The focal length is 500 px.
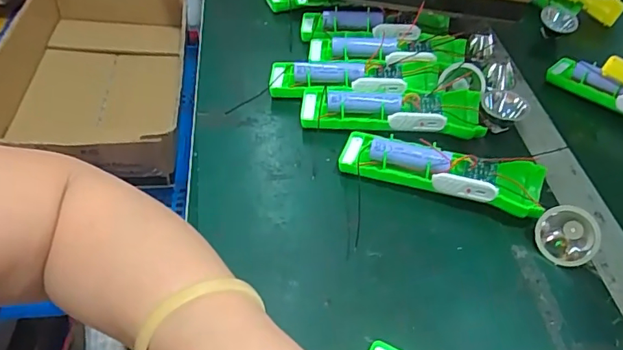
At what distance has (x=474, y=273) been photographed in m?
0.353

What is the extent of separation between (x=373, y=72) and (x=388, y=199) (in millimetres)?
141

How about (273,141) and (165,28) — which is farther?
(165,28)

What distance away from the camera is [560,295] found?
13.51 inches

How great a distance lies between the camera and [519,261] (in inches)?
14.29

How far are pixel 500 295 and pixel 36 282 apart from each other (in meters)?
0.283

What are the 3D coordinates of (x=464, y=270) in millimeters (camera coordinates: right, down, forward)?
(112, 70, 355)

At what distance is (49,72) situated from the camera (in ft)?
2.794

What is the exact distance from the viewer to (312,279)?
351 mm

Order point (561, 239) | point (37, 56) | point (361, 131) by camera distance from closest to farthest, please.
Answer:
1. point (561, 239)
2. point (361, 131)
3. point (37, 56)

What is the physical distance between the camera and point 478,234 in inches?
15.00

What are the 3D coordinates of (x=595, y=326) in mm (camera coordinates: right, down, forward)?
(195, 104, 324)

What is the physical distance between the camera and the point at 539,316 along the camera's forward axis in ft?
1.080

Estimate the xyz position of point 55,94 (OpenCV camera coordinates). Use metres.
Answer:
(-0.410, -0.128, 0.861)

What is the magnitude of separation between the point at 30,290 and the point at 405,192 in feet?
0.868

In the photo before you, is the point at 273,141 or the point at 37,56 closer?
the point at 273,141

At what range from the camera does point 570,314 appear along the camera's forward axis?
33.1 cm

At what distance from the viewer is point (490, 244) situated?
374 mm

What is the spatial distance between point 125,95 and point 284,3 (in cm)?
38.0

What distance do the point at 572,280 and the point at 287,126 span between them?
27.3cm

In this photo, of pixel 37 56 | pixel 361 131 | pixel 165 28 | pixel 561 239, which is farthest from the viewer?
pixel 165 28

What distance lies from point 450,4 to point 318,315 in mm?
351

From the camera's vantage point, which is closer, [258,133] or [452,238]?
[452,238]
